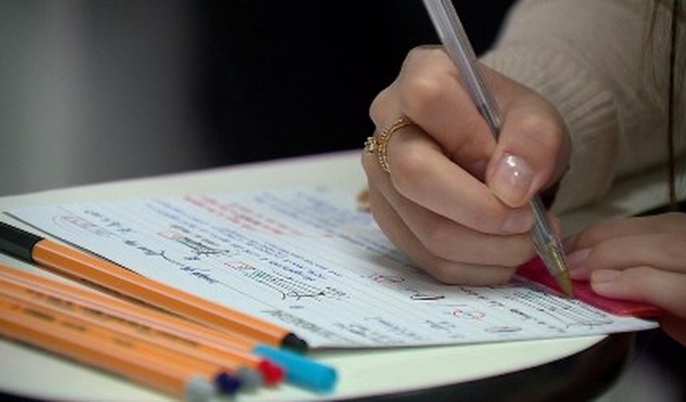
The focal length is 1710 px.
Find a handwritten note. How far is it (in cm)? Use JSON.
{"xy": [313, 270], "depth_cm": 58.5}
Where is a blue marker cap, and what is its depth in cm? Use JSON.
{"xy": [300, 368], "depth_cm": 48.3}
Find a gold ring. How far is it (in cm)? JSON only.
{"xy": [384, 140], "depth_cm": 59.7}
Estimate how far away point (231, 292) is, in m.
0.55
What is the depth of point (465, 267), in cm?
58.4
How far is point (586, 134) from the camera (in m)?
0.70
